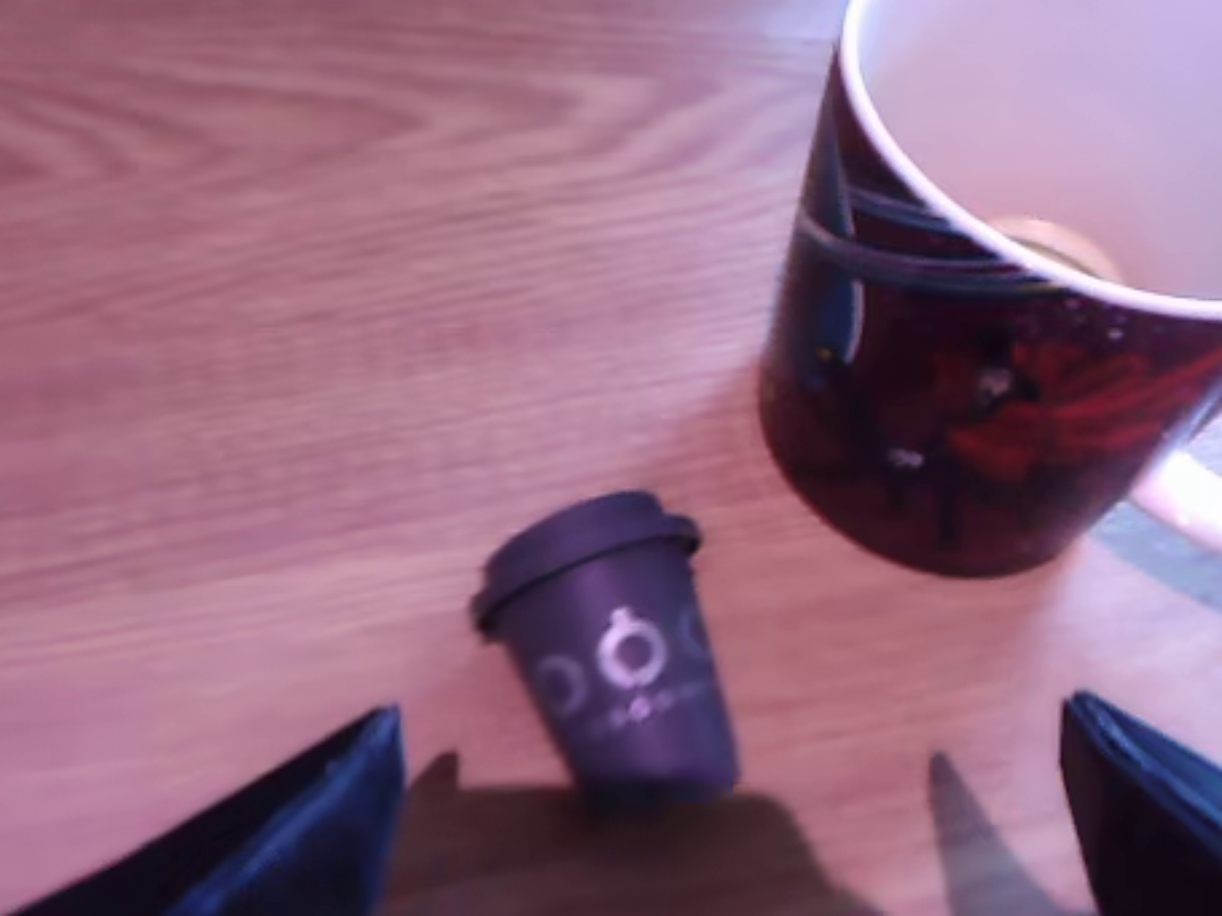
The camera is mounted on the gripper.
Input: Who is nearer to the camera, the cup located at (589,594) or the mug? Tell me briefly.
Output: the cup
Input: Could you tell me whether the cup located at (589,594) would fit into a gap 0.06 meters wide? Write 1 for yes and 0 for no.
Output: 1
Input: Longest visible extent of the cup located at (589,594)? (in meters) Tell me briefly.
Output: Probably 0.041 meters.
